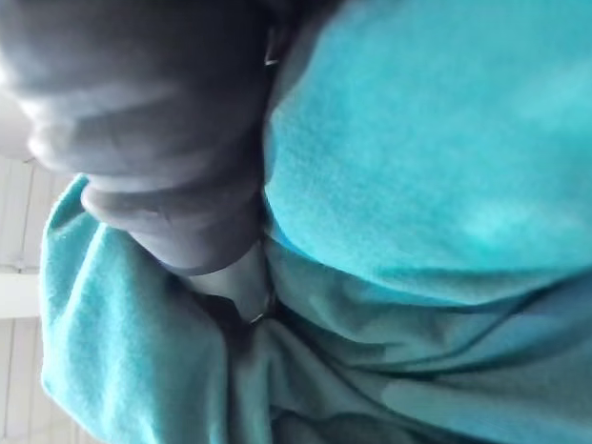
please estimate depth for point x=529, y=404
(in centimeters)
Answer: 5.9
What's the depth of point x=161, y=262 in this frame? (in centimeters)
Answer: 6.7
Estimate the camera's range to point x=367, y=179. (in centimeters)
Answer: 4.4
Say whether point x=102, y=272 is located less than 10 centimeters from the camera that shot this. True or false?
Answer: True
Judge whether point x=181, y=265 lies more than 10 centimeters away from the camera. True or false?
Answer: False
